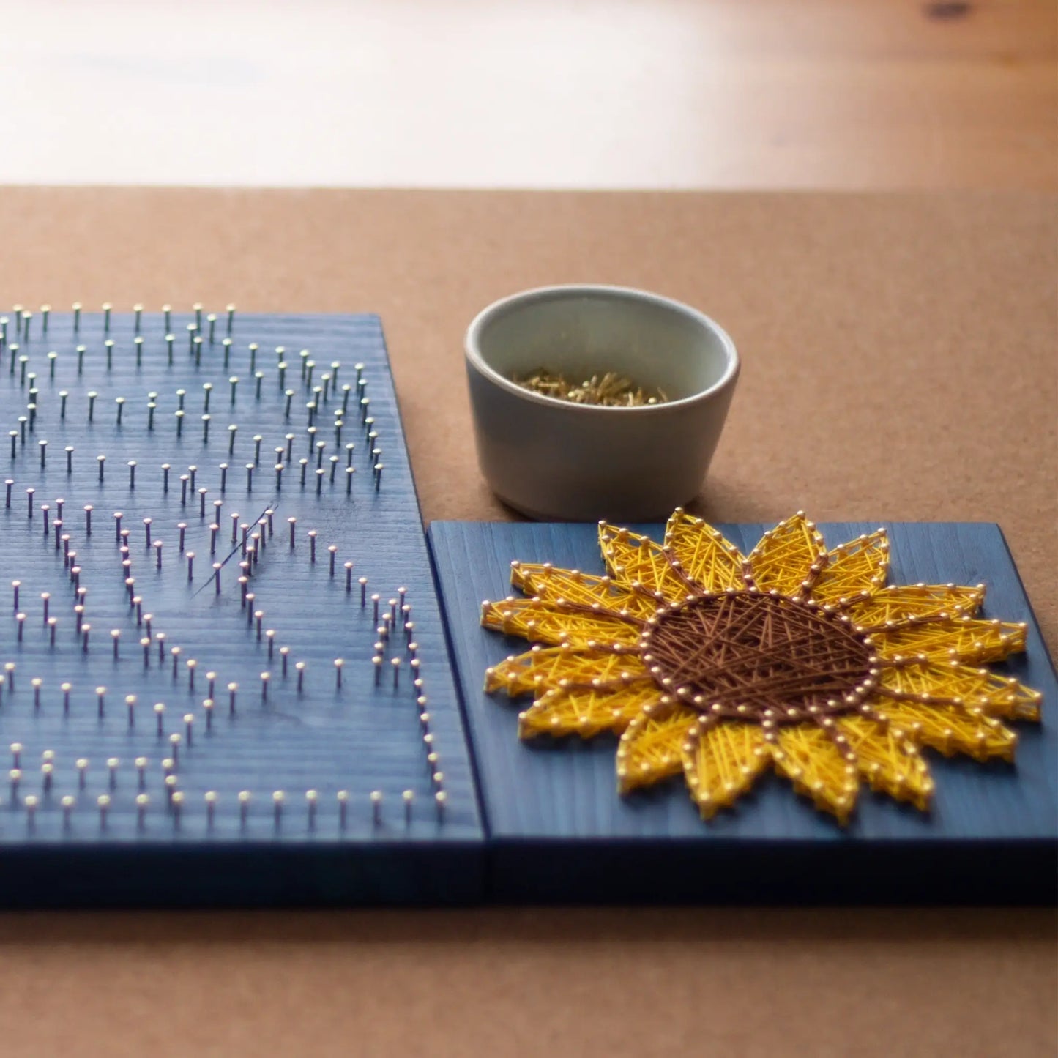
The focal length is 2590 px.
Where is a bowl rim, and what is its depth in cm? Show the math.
Position in the image: (611, 292)
Edges: (466, 334), (739, 360)
Span in pixels = sqrt((739 - 466)**2 + (360 - 334)**2) = 274 px
Actual span ~ 8.1 cm
Depth = focal length * actual span / span in pixels = 2590 * 8.1 / 274 = 76.6 cm
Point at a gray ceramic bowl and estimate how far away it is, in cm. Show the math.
Position in the image: (589, 436)
Edges: (472, 400), (730, 402)
Span in pixels = sqrt((730 - 472)**2 + (402 - 400)**2) = 258 px
Actual span ~ 7.6 cm
Depth = focal length * actual span / span in pixels = 2590 * 7.6 / 258 = 76.3 cm
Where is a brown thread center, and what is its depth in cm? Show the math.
Position in the image: (758, 656)
Edges: (642, 643), (869, 671)
Span in pixels = sqrt((869 - 642)**2 + (671 - 643)**2) = 229 px
Actual span ~ 6.0 cm
Depth = focal length * actual span / span in pixels = 2590 * 6.0 / 229 = 67.9 cm
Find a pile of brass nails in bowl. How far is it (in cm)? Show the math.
Position in the image: (591, 389)
Edges: (511, 380), (667, 398)
Span in pixels = sqrt((667 - 511)**2 + (398 - 380)**2) = 157 px
Actual span ~ 4.8 cm
Depth = focal length * actual span / span in pixels = 2590 * 4.8 / 157 = 79.2 cm
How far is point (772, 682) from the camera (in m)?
0.67
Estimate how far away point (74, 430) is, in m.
0.77
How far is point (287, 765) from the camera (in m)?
0.65
